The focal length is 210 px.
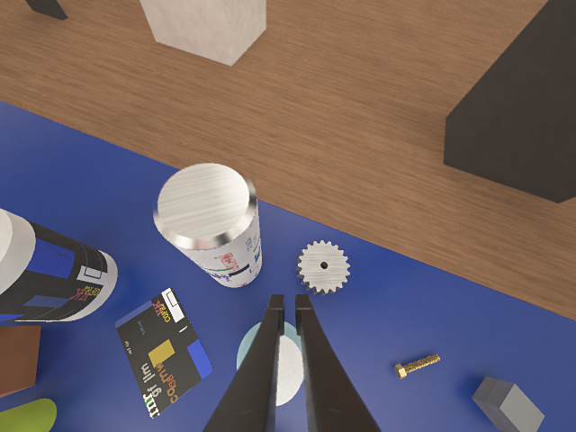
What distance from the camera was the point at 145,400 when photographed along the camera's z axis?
0.174m

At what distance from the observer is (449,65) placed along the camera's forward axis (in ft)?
5.482

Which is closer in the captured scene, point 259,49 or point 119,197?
point 119,197

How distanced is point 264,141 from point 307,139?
0.238 m

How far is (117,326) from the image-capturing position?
19.5cm

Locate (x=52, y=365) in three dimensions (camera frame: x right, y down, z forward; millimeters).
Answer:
(-196, 125, 179)

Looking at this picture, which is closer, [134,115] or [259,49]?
[134,115]

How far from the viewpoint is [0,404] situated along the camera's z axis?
16.6 cm

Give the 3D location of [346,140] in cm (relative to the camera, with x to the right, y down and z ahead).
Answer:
(33.2, -42.4, 121.0)

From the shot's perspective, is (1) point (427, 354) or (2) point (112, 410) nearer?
(2) point (112, 410)

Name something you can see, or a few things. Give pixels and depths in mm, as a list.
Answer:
- can [212,220]: 105 mm
- bolt [415,365]: 196 mm
- block [508,406]: 172 mm
- card [163,351]: 189 mm
- gear [319,274]: 212 mm

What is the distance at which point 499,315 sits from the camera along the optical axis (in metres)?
0.230

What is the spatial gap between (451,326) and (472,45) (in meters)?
2.676

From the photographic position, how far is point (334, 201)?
3.364 ft

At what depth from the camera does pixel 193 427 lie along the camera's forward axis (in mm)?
170

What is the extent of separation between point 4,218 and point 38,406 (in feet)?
0.471

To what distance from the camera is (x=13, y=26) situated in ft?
4.601

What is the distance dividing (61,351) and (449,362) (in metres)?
0.350
